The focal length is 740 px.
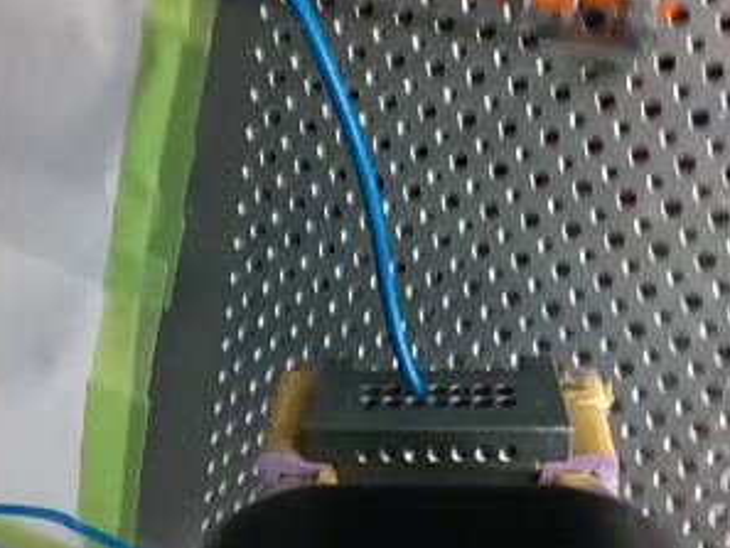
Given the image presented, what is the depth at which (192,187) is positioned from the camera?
0.39m

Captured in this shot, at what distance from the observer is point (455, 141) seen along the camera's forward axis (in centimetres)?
33.6

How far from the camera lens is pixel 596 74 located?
1.017 ft

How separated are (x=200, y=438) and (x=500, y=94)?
0.26 metres

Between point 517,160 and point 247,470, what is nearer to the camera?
point 517,160

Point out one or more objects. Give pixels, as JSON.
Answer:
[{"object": "connector", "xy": [431, 421]}]

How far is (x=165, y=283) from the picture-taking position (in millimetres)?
414

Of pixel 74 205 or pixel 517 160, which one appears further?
pixel 74 205

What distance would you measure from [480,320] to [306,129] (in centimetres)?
12.6

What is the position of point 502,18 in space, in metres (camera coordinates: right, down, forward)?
(0.060, -0.111, 0.320)

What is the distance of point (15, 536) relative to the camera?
19.74 inches

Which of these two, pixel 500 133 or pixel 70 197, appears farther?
pixel 70 197

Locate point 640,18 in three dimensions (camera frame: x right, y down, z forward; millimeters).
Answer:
(113, -105, 300)

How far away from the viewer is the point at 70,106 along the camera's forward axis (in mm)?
413

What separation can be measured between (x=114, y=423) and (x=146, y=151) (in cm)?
16.7

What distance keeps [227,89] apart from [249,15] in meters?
0.04

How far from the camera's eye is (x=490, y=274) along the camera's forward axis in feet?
1.12

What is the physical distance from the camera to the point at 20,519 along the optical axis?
49.3 centimetres
